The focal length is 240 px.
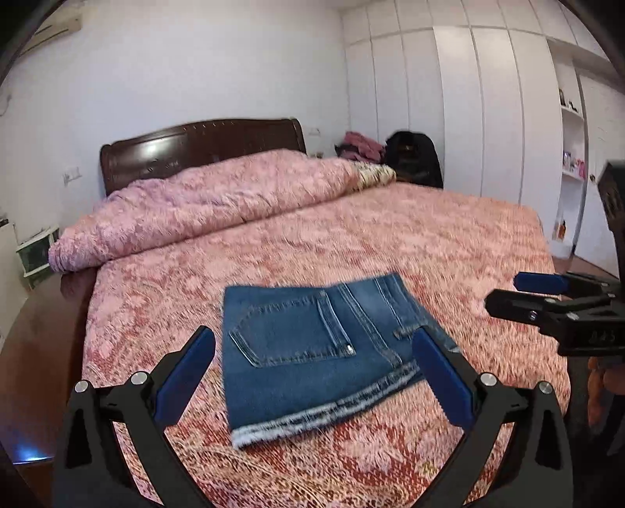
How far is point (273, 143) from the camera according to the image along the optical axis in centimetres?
196.8

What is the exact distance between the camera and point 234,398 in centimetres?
21.2

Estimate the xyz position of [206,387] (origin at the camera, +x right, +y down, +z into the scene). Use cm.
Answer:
(-12.5, 14.7, 23.5)

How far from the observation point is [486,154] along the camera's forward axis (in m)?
1.617

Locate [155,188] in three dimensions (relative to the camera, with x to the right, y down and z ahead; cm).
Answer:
(-84.7, -39.7, 105.5)

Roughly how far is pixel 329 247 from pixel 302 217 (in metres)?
0.291

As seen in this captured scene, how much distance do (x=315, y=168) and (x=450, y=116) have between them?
1.701m

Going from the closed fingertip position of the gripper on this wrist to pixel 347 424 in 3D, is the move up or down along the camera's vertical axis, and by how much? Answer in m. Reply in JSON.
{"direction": "down", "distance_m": 0.123}

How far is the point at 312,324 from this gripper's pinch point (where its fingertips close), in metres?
0.186

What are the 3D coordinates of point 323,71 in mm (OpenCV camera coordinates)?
(125, -2204, 2141)

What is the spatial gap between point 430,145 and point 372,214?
5.368ft

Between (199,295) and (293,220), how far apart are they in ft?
1.537

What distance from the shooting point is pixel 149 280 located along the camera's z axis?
0.479 meters

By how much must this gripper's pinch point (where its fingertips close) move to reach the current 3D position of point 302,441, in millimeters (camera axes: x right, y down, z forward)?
(-9, 135, 50)

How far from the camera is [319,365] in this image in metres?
0.244

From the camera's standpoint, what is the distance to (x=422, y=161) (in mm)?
1900

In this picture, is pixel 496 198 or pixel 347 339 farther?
pixel 496 198

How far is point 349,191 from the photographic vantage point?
3.890ft

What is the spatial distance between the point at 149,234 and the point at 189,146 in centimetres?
126.5

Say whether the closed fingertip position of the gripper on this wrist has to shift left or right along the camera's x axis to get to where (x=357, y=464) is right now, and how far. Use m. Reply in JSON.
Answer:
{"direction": "right", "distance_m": 0.039}

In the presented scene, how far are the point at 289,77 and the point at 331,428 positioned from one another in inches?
106.62

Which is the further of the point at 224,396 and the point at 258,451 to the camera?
the point at 224,396

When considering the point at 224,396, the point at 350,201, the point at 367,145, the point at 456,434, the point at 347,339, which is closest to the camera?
the point at 456,434

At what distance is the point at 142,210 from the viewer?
2.585ft

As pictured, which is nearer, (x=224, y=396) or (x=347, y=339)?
(x=224, y=396)

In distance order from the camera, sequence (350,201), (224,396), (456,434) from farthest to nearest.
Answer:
1. (350,201)
2. (224,396)
3. (456,434)

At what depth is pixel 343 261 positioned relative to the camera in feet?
1.699
